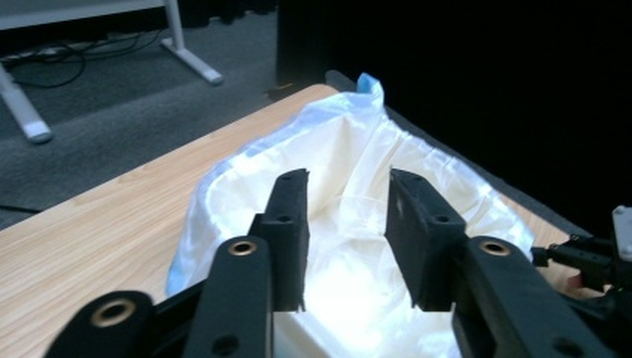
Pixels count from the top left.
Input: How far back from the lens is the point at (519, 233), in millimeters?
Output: about 203 mm
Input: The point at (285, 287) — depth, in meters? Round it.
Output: about 0.08 m
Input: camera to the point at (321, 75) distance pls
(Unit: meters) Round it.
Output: about 1.38 m
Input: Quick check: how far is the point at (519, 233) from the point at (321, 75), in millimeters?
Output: about 1274 mm
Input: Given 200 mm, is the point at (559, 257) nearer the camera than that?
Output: no
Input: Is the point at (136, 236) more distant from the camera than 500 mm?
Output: no
